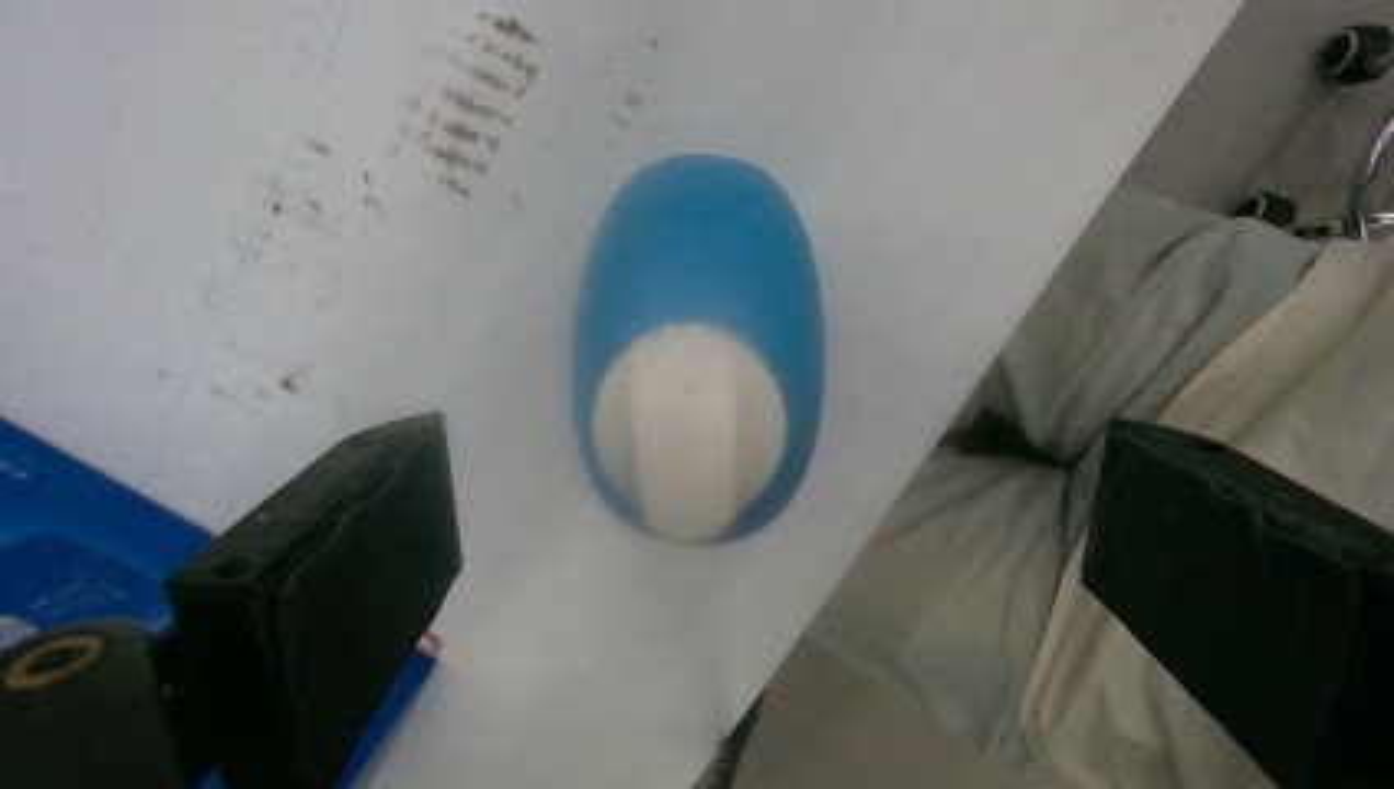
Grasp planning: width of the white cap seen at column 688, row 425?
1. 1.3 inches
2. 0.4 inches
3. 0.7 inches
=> 1
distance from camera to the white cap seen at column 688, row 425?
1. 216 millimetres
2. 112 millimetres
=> 2
